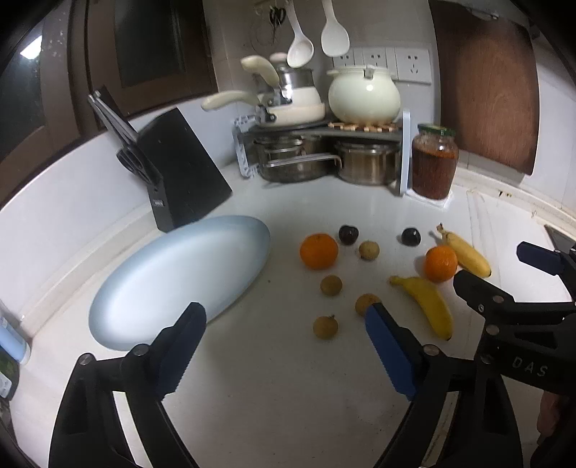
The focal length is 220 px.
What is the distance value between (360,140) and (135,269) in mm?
486

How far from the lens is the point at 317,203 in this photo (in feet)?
1.37

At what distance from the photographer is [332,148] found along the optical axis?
460 millimetres

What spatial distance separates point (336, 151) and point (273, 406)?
1.540 ft

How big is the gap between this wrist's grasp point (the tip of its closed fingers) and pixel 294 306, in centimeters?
11.5

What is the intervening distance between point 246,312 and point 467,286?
8.56 inches

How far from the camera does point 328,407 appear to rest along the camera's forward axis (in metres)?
0.15

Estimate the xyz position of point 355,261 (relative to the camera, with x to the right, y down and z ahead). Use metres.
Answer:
(0.092, 0.023, 0.282)

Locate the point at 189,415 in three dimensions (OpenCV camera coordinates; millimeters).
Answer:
(-90, 160, 147)

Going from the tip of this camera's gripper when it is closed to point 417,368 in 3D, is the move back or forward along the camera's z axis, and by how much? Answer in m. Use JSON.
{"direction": "back", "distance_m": 0.072}

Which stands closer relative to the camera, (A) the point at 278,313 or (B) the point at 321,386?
(B) the point at 321,386

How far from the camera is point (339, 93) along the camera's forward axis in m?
0.36

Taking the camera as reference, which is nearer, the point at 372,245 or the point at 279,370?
the point at 279,370

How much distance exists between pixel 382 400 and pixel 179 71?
74.5 centimetres

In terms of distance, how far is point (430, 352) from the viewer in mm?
63

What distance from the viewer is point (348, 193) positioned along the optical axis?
43.5 cm

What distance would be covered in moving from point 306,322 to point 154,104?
57.6 centimetres

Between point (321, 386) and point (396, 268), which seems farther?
point (396, 268)

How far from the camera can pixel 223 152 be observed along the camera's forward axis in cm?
54.9

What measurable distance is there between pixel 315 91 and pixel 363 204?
0.943 feet

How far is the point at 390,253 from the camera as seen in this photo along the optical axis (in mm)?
282

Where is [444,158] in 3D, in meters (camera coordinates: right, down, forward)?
(0.293, -0.159, 0.308)

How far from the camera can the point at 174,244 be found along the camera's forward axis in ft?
1.16

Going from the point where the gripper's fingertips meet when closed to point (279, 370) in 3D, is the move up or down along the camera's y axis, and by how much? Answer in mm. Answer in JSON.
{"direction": "down", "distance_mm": 82}

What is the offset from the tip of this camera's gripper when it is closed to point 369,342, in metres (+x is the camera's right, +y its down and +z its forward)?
(0.082, 0.061, 0.059)

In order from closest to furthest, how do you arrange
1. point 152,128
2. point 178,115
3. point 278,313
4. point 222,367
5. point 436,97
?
point 222,367, point 278,313, point 152,128, point 178,115, point 436,97

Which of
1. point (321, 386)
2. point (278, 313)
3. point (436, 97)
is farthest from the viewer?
point (436, 97)
